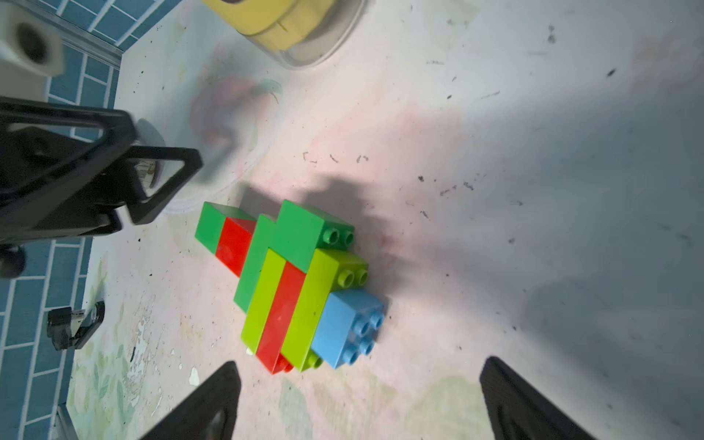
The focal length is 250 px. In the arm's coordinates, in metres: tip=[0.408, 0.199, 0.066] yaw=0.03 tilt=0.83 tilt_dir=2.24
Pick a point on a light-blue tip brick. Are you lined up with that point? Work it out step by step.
Light-blue tip brick: pixel (348, 327)
Where the gripper would land, going straight down: (409, 338)
Gap right in the picture ≈ -0.018 m
Gap up in the picture ≈ 0.009 m
Picture right, in the arm's axes = (cos(yaw), sin(yaw)) = (cos(0.03), sin(0.03)) = (1.000, 0.030)
Picture up, in the arm's axes = (-sin(yaw), cos(yaw)) = (-0.030, 1.000)
Move = gap right × picture right + gap up × picture up = -0.018 × (1.000, 0.030) + 0.009 × (-0.030, 1.000) = (-0.018, 0.008) m
New position = tip + move = (0.408, 0.199) + (-0.018, 0.008) = (0.390, 0.207) m
Length of the move = √((-0.018)² + 0.008²) = 0.01970 m
Lined up (within 0.02 m)? 0.01970 < 0.02, so yes
